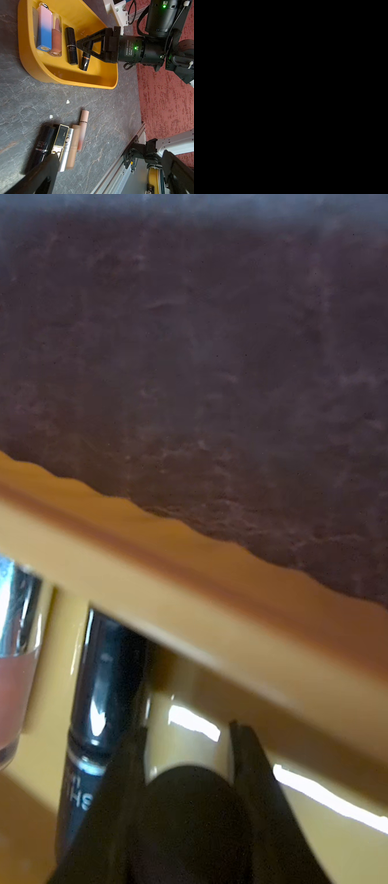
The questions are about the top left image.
Input: How far does the black lipstick located at <85, 61> lie from the point of view of this shot?
Output: 11 inches
Input: i need the depth for the spot at pixel <77, 12>
Output: 10 inches
Input: What's nearer the camera in this picture, the spot at pixel <117, 170> or the spot at pixel <139, 166>?
Output: The spot at pixel <117, 170>
Input: The spot at pixel <74, 58> is how far from the camera?
Output: 10 inches
